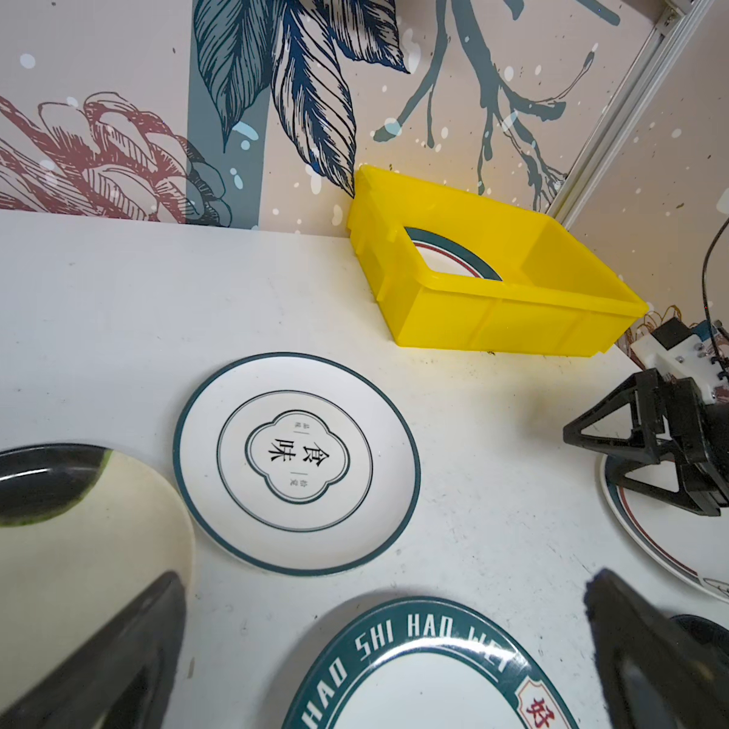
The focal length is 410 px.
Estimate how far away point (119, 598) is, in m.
0.218
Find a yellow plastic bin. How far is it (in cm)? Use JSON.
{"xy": [497, 302], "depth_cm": 46.2}
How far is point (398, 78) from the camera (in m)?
0.515
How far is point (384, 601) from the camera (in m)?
0.267
